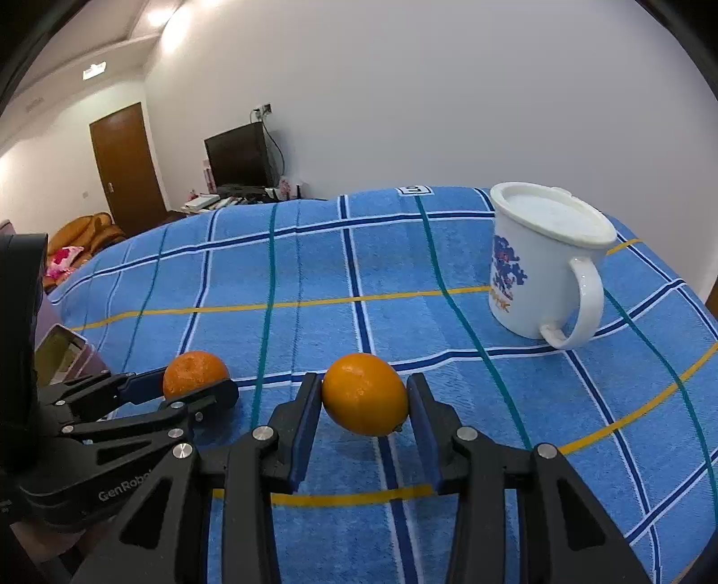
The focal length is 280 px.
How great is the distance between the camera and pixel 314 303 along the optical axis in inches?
9.10

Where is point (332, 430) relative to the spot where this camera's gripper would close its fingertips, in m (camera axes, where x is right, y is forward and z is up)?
(-0.018, 0.013, -0.031)

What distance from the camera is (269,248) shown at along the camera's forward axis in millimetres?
255

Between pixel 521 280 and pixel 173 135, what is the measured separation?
3543 millimetres

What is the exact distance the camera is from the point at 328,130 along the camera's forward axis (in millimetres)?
1202

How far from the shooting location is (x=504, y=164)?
33.59 inches

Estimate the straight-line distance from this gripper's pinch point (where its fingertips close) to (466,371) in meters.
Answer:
0.067

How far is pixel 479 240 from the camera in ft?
0.805

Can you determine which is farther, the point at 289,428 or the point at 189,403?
the point at 189,403

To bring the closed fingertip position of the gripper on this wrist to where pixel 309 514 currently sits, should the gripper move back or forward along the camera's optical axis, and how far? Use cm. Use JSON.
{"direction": "back", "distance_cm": 2.3}

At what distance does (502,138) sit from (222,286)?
1.062m

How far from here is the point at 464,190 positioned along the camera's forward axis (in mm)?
269

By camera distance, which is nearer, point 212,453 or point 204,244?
point 212,453

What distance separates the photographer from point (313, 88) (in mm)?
1075

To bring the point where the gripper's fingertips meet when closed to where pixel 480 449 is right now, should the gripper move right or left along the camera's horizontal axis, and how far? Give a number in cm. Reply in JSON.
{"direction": "right", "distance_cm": 3.3}

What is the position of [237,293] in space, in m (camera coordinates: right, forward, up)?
(-0.118, 0.243, 0.015)

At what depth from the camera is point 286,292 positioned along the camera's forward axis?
24.2 cm

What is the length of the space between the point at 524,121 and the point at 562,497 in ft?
3.667

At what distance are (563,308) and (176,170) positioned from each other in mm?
3737

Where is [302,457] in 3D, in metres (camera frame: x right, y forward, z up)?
(-0.019, 0.076, -0.047)

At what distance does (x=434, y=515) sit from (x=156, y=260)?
0.359 metres

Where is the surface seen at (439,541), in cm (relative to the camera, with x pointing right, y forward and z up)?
(3.5, 8.8, -10.5)

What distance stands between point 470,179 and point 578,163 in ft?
1.530

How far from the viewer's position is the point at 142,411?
0.149 metres

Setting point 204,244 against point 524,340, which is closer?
point 524,340

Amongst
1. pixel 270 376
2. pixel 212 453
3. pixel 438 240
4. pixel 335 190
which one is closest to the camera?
pixel 212 453

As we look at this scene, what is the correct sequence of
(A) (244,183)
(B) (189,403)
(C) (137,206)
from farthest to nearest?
(C) (137,206) > (A) (244,183) > (B) (189,403)
